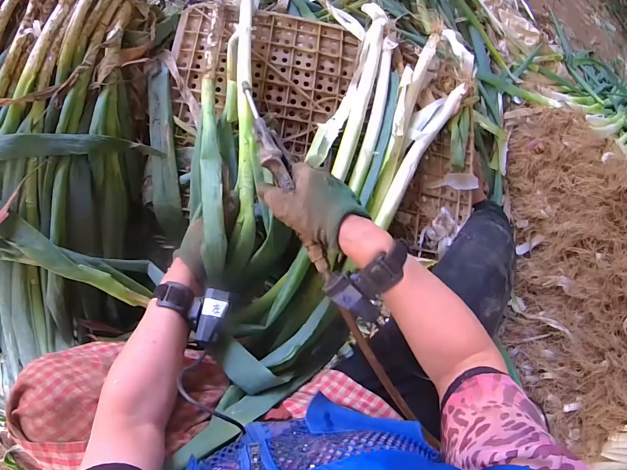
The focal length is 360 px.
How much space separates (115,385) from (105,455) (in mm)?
80

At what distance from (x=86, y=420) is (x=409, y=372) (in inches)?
15.42

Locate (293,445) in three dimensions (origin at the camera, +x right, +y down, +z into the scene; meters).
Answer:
(-0.008, 0.181, 0.272)

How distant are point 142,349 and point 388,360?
0.295 metres

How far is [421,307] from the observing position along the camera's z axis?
1.192ft

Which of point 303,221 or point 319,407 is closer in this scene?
point 319,407

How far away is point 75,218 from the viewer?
443 mm

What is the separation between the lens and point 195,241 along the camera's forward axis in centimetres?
43.9

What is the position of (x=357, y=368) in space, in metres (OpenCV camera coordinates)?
(0.067, 0.183, 0.473)

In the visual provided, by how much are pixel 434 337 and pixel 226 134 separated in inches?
16.05

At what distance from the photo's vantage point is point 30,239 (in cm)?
37.4

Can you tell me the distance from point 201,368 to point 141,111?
17.03 inches

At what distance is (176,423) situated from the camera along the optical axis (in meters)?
0.367

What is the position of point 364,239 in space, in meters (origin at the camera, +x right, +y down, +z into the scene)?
(0.054, 0.005, 0.376)

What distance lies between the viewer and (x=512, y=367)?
822 mm

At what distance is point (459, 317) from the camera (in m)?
0.356

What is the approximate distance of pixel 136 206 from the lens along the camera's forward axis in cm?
53.9

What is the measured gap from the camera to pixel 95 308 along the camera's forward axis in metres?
0.505

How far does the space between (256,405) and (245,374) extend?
4.2cm
